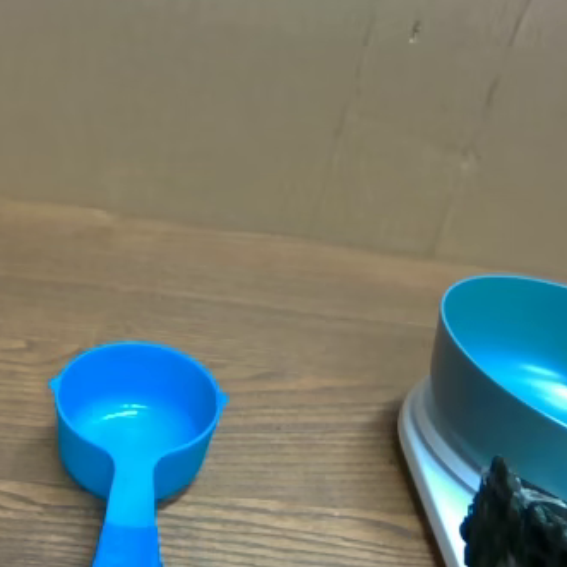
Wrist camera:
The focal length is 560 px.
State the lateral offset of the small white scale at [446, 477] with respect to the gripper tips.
right: 12.8 cm
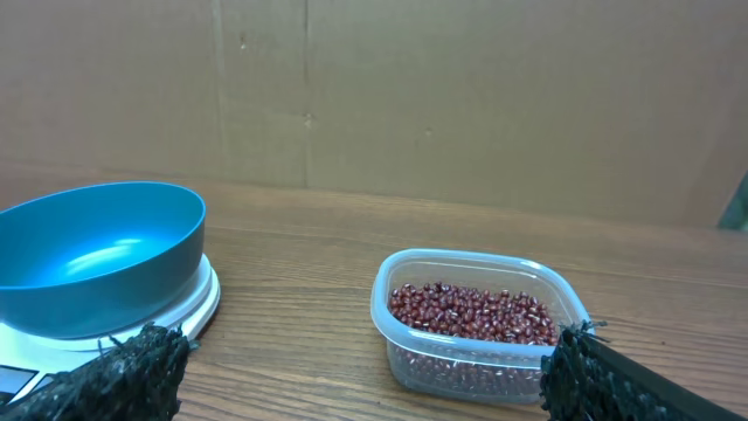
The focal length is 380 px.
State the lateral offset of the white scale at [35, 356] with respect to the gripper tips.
left: 25.1 cm
